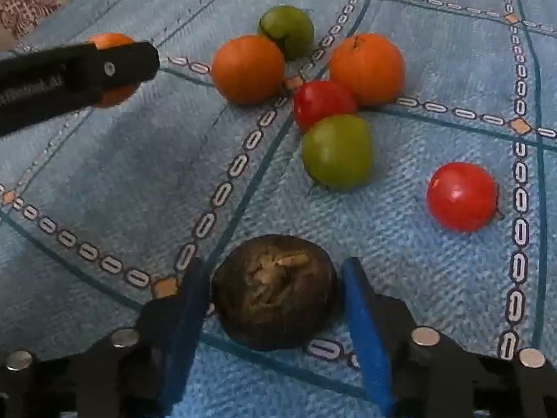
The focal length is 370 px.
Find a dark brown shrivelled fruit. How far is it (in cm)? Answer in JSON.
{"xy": [276, 293], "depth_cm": 10.6}
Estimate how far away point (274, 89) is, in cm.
18.9
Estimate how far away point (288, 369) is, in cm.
11.0
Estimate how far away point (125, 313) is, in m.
0.131
